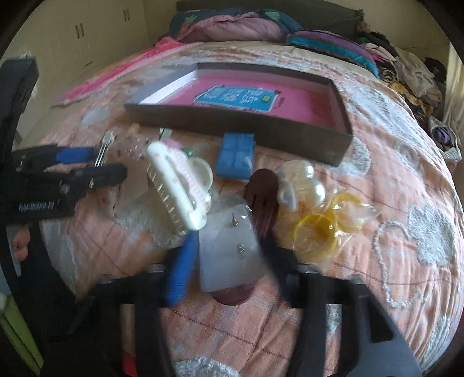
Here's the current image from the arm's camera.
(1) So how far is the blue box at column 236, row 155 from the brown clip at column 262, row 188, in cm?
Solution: 4
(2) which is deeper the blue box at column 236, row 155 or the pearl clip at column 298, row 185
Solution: blue box
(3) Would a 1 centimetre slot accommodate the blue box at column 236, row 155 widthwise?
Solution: No
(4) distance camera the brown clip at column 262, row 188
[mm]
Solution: 138
